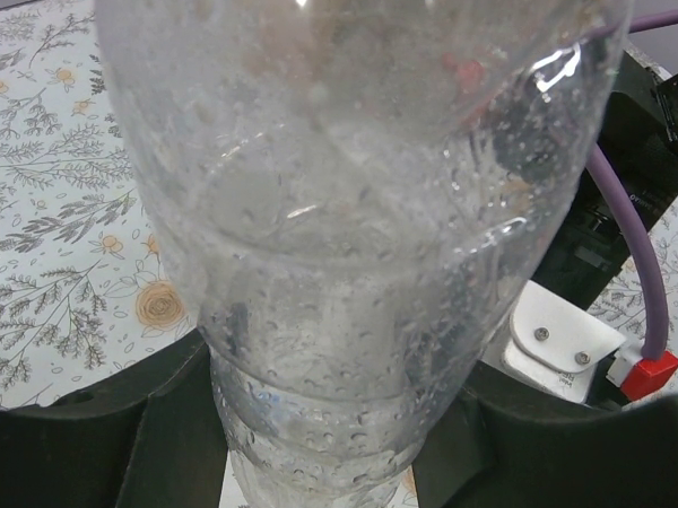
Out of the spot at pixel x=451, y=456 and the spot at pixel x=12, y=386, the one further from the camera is the spot at pixel x=12, y=386.
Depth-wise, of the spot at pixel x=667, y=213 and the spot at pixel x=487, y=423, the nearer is the spot at pixel x=487, y=423.
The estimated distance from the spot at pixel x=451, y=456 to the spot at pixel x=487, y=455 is 0.018 m.
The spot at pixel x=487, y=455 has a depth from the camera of 0.070 m.
